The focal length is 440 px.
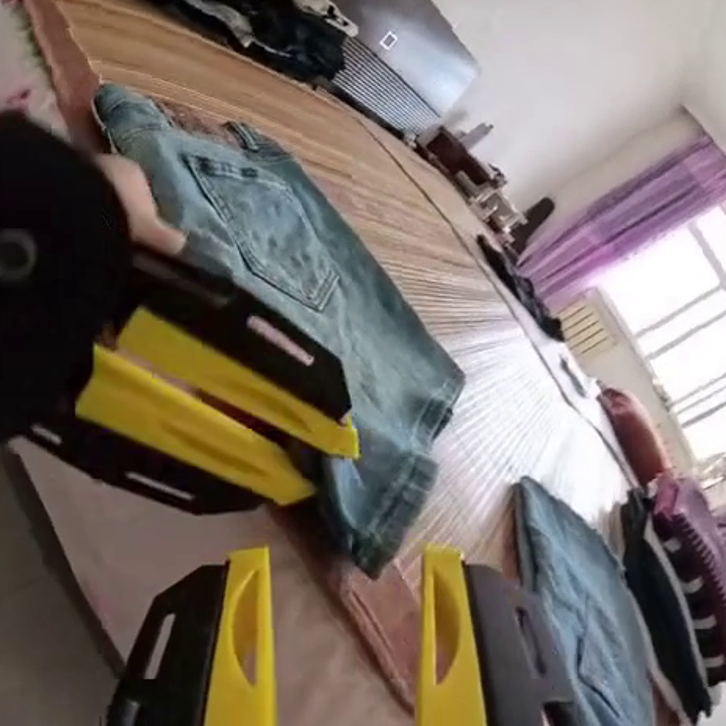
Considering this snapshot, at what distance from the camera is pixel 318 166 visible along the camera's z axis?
99.7 centimetres

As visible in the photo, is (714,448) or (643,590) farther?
(714,448)

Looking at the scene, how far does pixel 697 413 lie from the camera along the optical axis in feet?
15.843

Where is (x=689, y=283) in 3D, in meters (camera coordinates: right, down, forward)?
(4.127, -1.299, 4.925)

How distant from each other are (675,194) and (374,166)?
17.402 feet

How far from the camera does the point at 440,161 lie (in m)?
3.374

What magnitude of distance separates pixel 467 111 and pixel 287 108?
2.745 m

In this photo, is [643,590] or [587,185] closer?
[643,590]

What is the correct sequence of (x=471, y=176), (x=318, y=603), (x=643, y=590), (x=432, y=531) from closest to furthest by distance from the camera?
(x=318, y=603) < (x=432, y=531) < (x=643, y=590) < (x=471, y=176)

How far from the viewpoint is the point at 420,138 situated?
3295mm

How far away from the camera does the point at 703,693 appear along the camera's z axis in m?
0.727

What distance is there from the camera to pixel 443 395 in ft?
2.189

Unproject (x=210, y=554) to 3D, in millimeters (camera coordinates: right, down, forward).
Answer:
(-122, 145, 311)

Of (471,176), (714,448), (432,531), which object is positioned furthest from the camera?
(714,448)

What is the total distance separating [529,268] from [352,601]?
19.498ft

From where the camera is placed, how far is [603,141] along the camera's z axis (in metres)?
4.732

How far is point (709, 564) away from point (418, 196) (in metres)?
1.480

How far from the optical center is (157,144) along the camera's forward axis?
479 mm

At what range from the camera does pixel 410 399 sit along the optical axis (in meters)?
0.589

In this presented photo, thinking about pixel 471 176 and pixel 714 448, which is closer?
pixel 471 176

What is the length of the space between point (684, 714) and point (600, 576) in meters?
0.782

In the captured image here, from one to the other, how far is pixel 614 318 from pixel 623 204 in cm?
147.9

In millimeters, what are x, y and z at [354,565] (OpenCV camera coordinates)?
(-7, 169, 346)
